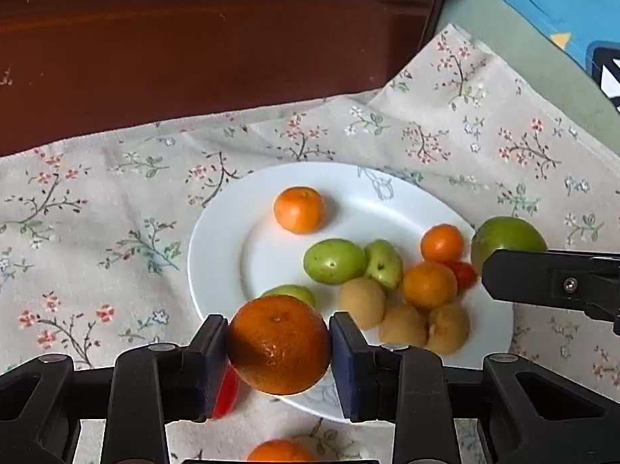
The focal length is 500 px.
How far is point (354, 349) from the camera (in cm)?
11.6
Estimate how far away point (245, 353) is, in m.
0.139
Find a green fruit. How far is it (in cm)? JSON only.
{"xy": [507, 241], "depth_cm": 18.0}
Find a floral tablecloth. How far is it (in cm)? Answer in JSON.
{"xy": [13, 252], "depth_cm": 27.6}
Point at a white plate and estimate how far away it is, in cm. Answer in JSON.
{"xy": [217, 252], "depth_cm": 29.5}
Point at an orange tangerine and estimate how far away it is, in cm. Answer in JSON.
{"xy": [280, 344], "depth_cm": 13.8}
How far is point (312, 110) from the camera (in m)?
0.443
